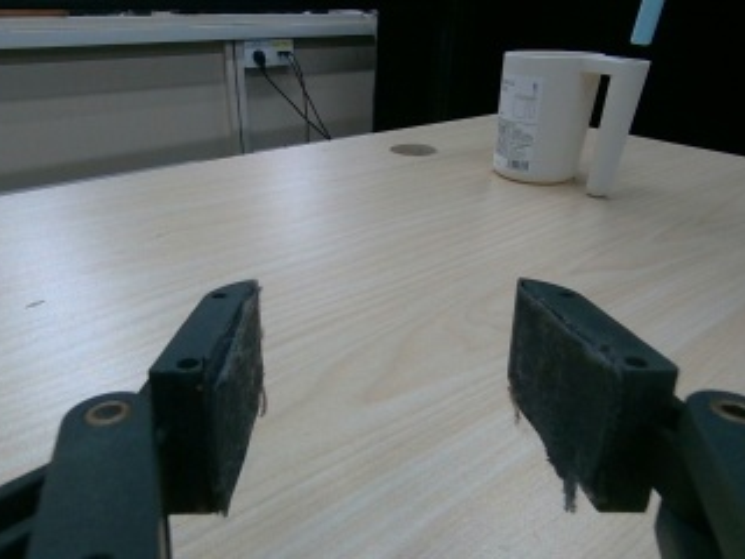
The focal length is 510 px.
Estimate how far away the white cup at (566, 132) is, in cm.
37.8
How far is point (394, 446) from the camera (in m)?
0.171
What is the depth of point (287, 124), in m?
1.732
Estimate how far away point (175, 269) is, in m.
0.282
